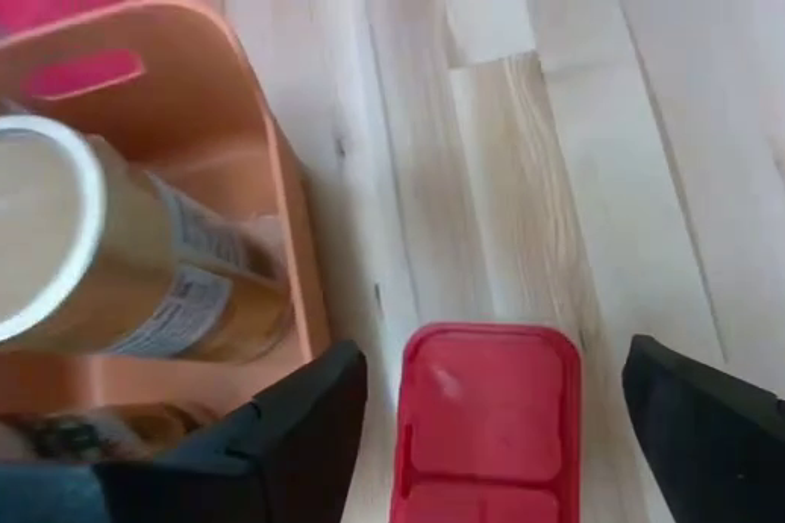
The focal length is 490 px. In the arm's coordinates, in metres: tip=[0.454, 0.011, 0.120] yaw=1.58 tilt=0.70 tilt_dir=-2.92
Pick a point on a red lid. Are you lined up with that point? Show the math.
Red lid: at (485, 479)
Going straight down, the gripper lands at: (498, 371)
Error right in the image: about -0.004 m
Error up in the image: about -0.025 m
Image right, in the arm's axes = (cos(yaw), sin(yaw)) = (cos(1.58), sin(1.58)) = (-0.009, 1.000)
Image up, in the arm's axes = (-sin(yaw), cos(yaw)) = (-1.000, -0.009)
Move = error right * image right + error up * image up = -0.004 * (-0.009, 1.000) + (-0.025) * (-1.000, -0.009) = (0.025, -0.004) m
Target = tip + move = (0.454, 0.011) + (0.025, -0.004) = (0.479, 0.007) m
Length of the move = sqrt(0.025^2 + (-0.004)^2) = 0.025 m
Lined up (within 0.02 m)? 0.025 >= 0.02, so no
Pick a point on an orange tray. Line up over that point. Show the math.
Orange tray: at (182, 115)
Going straight down, the gripper lands at: (498, 371)
Error right in the image: about -0.141 m
Error up in the image: about 0.121 m
Image right, in the arm's axes = (cos(yaw), sin(yaw)) = (cos(1.58), sin(1.58)) = (-0.009, 1.000)
Image up, in the arm's axes = (-sin(yaw), cos(yaw)) = (-1.000, -0.009)
Move = error right * image right + error up * image up = -0.141 * (-0.009, 1.000) + 0.121 * (-1.000, -0.009) = (-0.120, -0.142) m
Target = tip + move = (0.454, 0.011) + (-0.120, -0.142) = (0.334, -0.131) m
Length of the move = sqrt((-0.120)^2 + (-0.142)^2) = 0.186 m
Already lined up (within 0.02 m)? 0.186 >= 0.02, so no
